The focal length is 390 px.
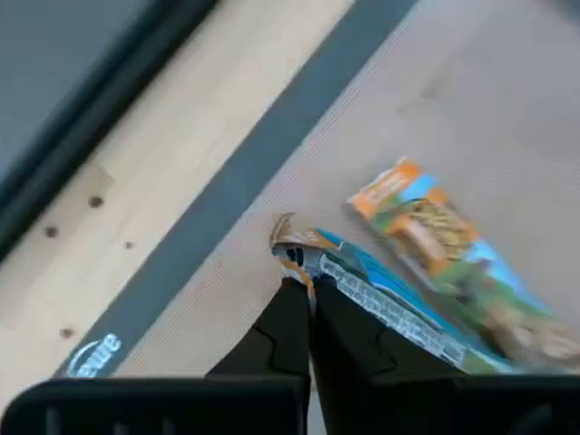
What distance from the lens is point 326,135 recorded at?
20.8 centimetres

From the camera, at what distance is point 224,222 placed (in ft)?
0.67

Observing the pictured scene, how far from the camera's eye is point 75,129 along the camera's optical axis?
0.19m

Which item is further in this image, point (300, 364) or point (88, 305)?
point (88, 305)

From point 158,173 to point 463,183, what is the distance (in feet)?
0.52

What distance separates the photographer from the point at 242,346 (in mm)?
67

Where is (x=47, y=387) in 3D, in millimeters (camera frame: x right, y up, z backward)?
(-22, -15, -34)

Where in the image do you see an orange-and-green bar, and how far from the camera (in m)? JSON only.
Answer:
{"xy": [456, 260], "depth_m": 0.182}

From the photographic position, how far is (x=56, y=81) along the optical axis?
21.3cm

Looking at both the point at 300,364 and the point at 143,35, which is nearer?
the point at 300,364

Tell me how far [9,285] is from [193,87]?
14.8cm

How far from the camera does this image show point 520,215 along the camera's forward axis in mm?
205

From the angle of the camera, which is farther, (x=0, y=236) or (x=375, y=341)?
(x=0, y=236)

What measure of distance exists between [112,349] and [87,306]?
0.088 ft

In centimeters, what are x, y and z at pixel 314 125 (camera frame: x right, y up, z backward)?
(1.3, 4.9, -20.8)

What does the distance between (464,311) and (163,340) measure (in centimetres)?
14.9

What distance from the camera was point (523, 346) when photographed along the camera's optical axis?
18.0 centimetres

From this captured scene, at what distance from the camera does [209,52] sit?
211 millimetres
